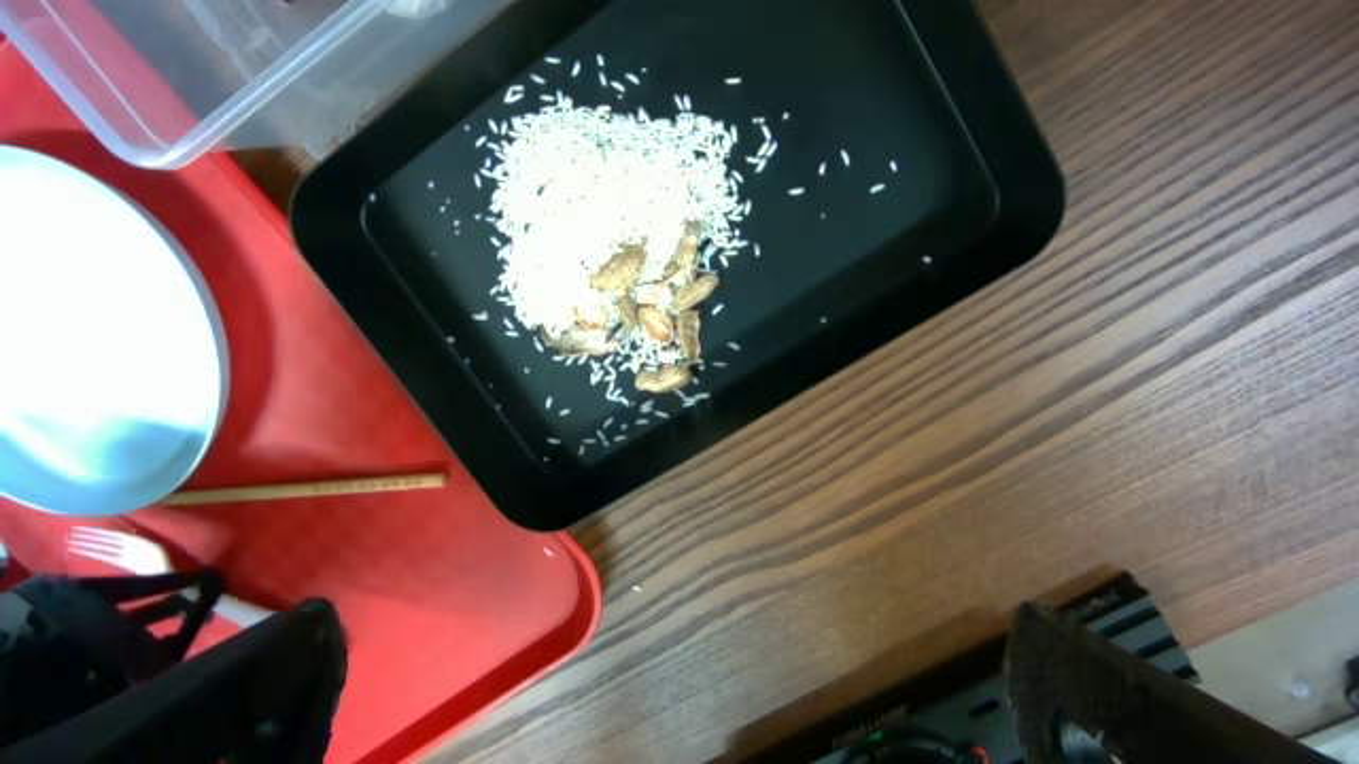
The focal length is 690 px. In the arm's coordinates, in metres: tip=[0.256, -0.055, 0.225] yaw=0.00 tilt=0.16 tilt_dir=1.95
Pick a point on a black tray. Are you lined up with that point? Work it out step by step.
Black tray: at (880, 71)
Going straight down, the gripper lands at: (706, 318)
Offset right in the picture ≈ 0.070 m
Offset up in the picture ≈ 0.105 m
Picture right, in the arm's axes = (cos(yaw), sin(yaw)) = (cos(0.00), sin(0.00)) = (1.000, 0.000)
Picture up, in the arm's axes = (-sin(yaw), cos(yaw)) = (0.000, 1.000)
Move = offset right · picture right + offset up · picture up = 0.070 · (1.000, 0.000) + 0.105 · (0.000, 1.000) = (0.070, 0.105) m
Target = tip + move = (0.256, -0.055) + (0.070, 0.105) = (0.326, 0.050) m
Distance to move = √(0.070² + 0.105²) = 0.126 m
Lined up (within 0.02 m)? 0.126 ≥ 0.02, so no
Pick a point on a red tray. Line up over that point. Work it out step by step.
Red tray: at (463, 595)
Going straight down, the gripper lands at: (706, 318)
Offset right in the picture ≈ -0.129 m
Offset up in the picture ≈ -0.158 m
Picture right, in the arm's axes = (cos(yaw), sin(yaw)) = (cos(0.00), sin(0.00)) = (1.000, 0.000)
Picture up, in the arm's axes = (-sin(yaw), cos(yaw)) = (0.000, 1.000)
Move = offset right · picture right + offset up · picture up = -0.129 · (1.000, 0.000) + (-0.158) · (0.000, 1.000) = (-0.129, -0.158) m
Target = tip + move = (0.256, -0.055) + (-0.129, -0.158) = (0.127, -0.213) m
Distance to move = √((-0.129)² + (-0.158)²) = 0.204 m
Lined up to begin with (within 0.02 m)? 0.204 ≥ 0.02, so no
